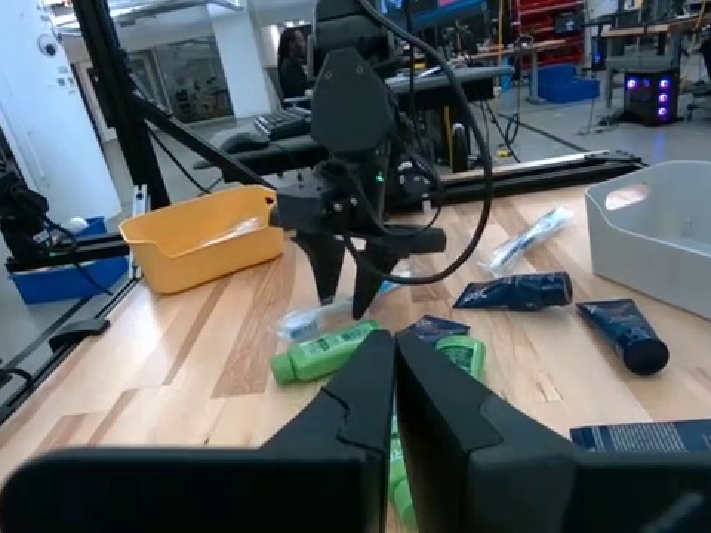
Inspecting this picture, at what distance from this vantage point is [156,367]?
452 mm

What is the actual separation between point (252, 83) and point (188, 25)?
75.4 cm

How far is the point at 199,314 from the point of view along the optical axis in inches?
21.38

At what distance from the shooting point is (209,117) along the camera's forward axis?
459.8cm

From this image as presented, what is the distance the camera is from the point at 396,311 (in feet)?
1.57

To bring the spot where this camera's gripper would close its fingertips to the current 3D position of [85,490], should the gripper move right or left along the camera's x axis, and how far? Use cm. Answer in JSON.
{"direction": "left", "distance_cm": 2.8}

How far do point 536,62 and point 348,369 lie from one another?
502.1 centimetres

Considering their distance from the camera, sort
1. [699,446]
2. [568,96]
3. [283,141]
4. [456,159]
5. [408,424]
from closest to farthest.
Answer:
[408,424] → [699,446] → [283,141] → [456,159] → [568,96]

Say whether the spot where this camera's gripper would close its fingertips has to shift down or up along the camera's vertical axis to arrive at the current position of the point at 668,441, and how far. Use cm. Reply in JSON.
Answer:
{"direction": "down", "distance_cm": 7.6}

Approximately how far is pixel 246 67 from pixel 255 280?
14.390 feet

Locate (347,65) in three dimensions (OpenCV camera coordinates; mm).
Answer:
(-6, -149, 356)

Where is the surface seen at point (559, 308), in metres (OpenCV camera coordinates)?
(0.183, 0.038, 0.433)

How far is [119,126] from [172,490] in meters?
0.76

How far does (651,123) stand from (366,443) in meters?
4.64

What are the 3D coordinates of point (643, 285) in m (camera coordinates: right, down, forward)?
(0.257, 0.016, 0.429)

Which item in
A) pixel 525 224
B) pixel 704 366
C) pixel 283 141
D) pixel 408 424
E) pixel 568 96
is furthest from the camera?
pixel 568 96

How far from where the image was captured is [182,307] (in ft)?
1.86

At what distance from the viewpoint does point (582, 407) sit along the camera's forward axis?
31.9cm

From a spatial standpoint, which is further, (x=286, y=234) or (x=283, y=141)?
(x=283, y=141)

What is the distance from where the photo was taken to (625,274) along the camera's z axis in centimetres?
44.5

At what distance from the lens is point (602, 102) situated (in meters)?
4.41

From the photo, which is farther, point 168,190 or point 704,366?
point 168,190

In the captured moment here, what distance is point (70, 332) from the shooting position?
1.741ft

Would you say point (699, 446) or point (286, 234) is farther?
point (286, 234)

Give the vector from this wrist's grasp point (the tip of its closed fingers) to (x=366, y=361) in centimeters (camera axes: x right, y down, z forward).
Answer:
(-0.7, -0.2, -2.3)

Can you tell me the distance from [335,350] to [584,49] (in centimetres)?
483.6

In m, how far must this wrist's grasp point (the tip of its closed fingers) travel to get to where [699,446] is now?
0.24
